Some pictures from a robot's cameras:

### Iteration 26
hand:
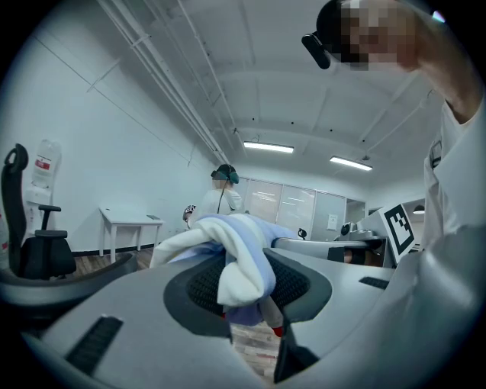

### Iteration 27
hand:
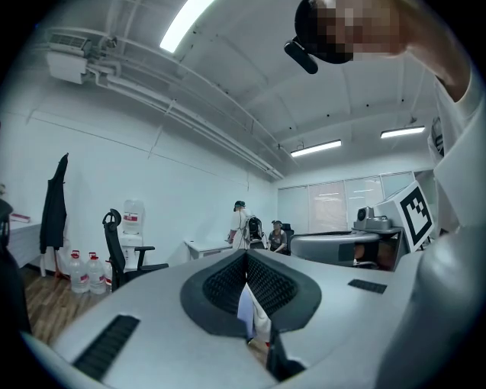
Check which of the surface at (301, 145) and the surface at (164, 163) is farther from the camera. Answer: the surface at (301, 145)
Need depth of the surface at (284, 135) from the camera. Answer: ~2.85 m
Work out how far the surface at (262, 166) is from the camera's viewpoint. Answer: ~2.99 m
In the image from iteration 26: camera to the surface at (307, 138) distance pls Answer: ~2.50 m
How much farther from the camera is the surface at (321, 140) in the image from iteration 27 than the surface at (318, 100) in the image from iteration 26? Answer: 1.10 m
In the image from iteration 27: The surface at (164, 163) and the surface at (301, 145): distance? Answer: ~3.49 m
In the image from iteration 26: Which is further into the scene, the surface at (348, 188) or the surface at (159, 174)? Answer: the surface at (348, 188)
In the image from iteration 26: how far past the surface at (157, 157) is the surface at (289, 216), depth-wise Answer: ~1.39 m
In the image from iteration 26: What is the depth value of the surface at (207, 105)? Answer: ~2.33 m
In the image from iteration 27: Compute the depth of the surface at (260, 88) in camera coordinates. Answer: ~1.63 m
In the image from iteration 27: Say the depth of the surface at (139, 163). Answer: ~1.31 m
